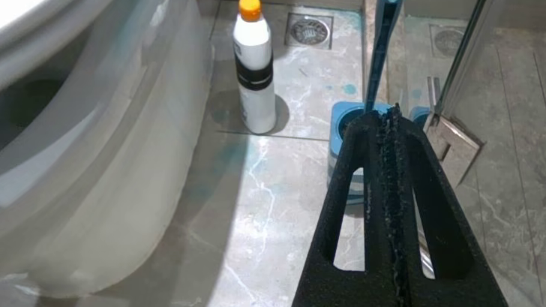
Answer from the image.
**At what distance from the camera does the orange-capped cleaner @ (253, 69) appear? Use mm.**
772 mm

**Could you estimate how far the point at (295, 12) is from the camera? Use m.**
1.093 m

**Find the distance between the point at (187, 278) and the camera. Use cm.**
77.4 cm

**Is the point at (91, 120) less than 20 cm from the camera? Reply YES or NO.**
NO

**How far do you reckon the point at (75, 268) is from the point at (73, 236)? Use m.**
0.133 m

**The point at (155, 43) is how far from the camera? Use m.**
0.540 m

